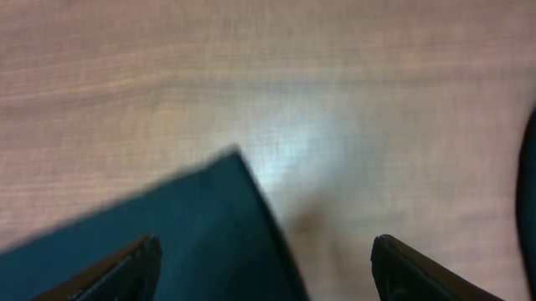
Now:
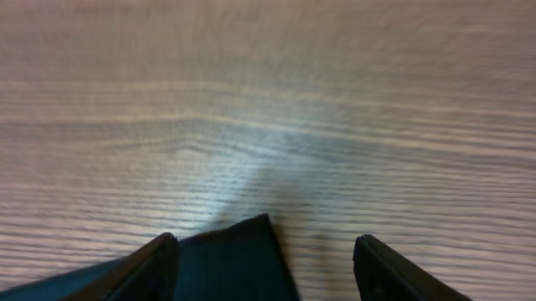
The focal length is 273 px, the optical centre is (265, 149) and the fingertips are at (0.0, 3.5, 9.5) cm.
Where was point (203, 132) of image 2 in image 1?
[180, 86]
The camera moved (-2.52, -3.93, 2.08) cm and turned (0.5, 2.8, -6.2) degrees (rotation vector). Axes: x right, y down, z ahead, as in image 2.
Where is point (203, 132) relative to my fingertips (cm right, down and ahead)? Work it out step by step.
Same point in image 1: (180, 86)
Lens distortion: small
Corrected for the turn = (180, 86) rotated by (-0.5, -2.8, 6.2) degrees = (173, 78)
Disparity in y = 78 - 132 = -54 px
Pixels from centre = 78 - 149 = -71 px
Depth = (focal length × move down - pixels from centre × move ahead) / disparity = (273 × (-3.93) - (-71) × 2.08) / (-54) = (-1072.89 - (-147.68)) / (-54) = -925.21 / (-54) = 17.1 cm
Right of the camera = (x - centre x) × depth / focal length = (203 - 265) × 17.1 / 273 = -3.9 cm
Down from the camera = (y - centre y) × depth / focal length = (132 - 149) × 17.1 / 273 = -1.1 cm
Offset = (right, down, depth) - fingertips = (-3.9, -1.1, 17.1) - (0.0, 3.5, 9.5) = (-3.9, -4.6, 7.6) cm
If I closed now, would that point be between the fingertips? no
